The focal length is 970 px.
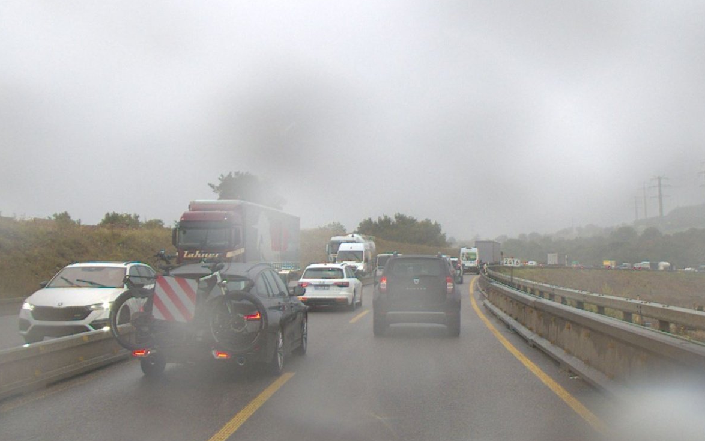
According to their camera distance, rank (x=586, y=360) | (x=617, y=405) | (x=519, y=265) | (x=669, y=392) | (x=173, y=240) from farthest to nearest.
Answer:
(x=173, y=240), (x=519, y=265), (x=586, y=360), (x=617, y=405), (x=669, y=392)

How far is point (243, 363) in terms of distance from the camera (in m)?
11.3

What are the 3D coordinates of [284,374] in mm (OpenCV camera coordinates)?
(-815, 1748, 11586)

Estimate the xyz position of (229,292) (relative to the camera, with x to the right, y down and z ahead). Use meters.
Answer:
(-1.40, 0.78, 11.15)

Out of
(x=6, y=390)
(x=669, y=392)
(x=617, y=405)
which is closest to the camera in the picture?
(x=669, y=392)

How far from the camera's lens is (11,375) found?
36.9ft

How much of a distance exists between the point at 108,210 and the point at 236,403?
2.50 metres

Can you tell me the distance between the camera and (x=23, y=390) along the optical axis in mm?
10618

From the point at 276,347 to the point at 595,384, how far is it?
377 cm

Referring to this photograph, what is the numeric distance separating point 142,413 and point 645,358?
5.48 meters

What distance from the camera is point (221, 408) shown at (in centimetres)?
1091

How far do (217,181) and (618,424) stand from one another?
5.10m

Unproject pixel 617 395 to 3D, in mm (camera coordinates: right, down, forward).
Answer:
(2605, 1639, 9361)

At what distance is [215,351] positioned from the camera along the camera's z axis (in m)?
11.0

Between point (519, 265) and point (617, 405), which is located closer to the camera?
point (617, 405)

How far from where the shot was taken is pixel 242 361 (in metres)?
11.1

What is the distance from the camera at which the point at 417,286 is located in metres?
19.0

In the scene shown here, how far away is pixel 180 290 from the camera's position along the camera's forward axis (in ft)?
36.3

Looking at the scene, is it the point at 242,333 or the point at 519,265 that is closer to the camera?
the point at 242,333

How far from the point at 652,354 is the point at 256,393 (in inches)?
180

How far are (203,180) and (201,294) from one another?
123cm

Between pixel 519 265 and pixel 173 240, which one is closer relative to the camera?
pixel 519 265

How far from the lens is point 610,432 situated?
27.3 ft
